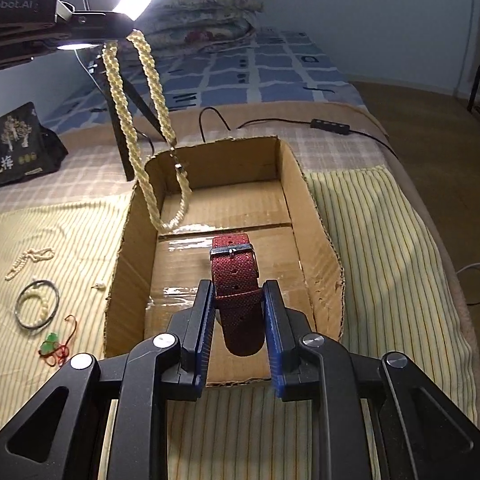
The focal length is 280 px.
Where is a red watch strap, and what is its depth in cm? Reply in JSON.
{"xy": [238, 291], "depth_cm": 10.9}
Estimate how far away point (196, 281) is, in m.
0.268
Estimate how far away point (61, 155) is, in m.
0.480
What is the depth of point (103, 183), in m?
0.410
